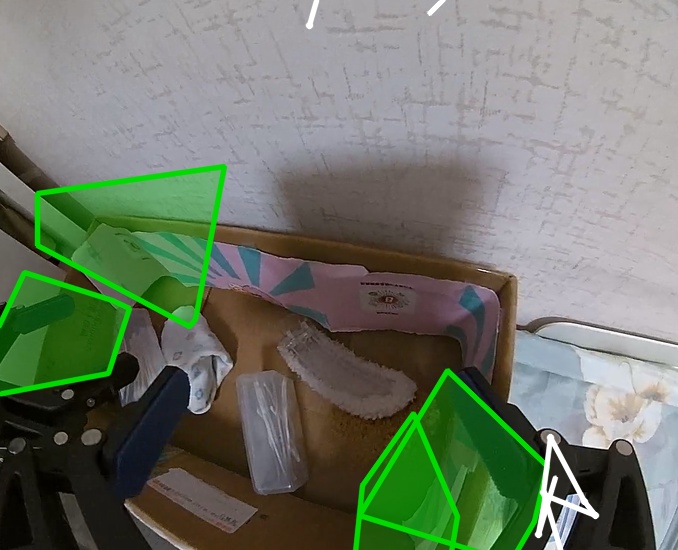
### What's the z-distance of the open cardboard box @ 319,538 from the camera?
4.9in

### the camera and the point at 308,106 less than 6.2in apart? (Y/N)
Y

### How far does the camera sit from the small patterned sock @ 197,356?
7.6in

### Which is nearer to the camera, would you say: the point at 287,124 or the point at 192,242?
the point at 287,124

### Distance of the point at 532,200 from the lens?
3.4in

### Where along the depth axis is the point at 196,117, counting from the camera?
3.6in

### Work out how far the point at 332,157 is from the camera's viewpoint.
3.9in

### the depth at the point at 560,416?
6.2in

